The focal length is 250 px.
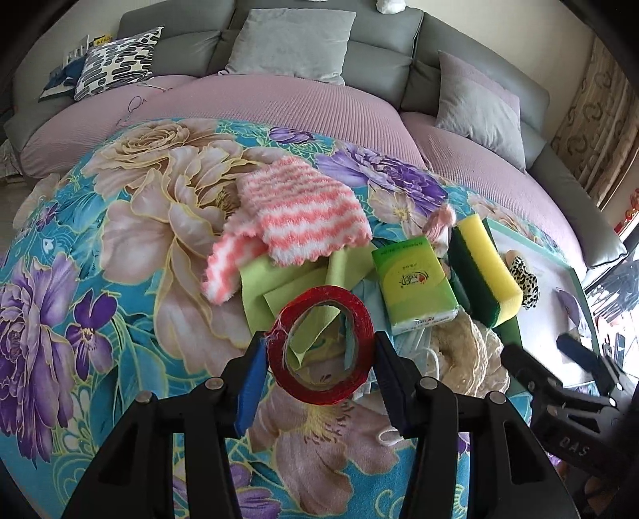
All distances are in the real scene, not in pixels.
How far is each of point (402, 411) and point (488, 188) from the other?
564 mm

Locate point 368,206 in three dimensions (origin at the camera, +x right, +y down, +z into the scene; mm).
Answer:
(57, -77, 265)

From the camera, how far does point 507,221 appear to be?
345 millimetres

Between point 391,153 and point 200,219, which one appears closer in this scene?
point 200,219

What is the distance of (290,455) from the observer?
12.3 cm

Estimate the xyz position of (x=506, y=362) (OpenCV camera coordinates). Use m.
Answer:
(0.124, 0.057, 0.119)

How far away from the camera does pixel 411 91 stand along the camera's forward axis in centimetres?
69.3

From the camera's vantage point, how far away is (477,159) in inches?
19.82

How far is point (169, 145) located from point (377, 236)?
11.94 inches

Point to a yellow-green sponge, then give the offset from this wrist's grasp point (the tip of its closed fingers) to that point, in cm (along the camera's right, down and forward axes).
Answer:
[483, 270], offset (13.3, -3.9, 3.5)

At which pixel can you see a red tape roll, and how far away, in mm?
[322,345], 169 mm

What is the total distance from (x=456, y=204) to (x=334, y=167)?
192 millimetres

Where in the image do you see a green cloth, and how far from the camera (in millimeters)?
(280, 288), 174 millimeters

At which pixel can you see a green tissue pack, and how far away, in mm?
(413, 282), 155 mm

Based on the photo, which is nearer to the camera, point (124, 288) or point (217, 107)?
point (124, 288)

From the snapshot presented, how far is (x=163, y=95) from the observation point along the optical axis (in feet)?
1.372

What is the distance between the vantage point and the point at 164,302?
160 millimetres

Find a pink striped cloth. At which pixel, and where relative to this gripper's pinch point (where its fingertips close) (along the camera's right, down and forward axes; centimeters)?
[298, 214], offset (-1.5, -8.0, 4.7)

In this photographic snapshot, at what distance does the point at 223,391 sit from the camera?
7.1 centimetres

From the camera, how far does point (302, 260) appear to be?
6.59 inches

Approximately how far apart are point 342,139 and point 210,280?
1.111ft

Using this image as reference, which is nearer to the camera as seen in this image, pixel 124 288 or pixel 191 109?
pixel 124 288
